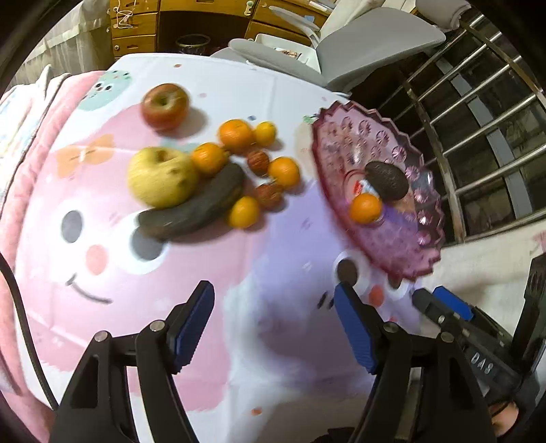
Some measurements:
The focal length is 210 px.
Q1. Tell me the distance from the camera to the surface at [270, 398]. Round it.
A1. 19 centimetres

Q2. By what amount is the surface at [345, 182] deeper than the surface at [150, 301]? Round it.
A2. 12 centimetres

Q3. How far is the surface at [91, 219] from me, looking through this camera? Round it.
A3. 18 centimetres

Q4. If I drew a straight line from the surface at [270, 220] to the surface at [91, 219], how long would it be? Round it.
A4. 22 centimetres

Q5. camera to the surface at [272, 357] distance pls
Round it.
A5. 21 centimetres

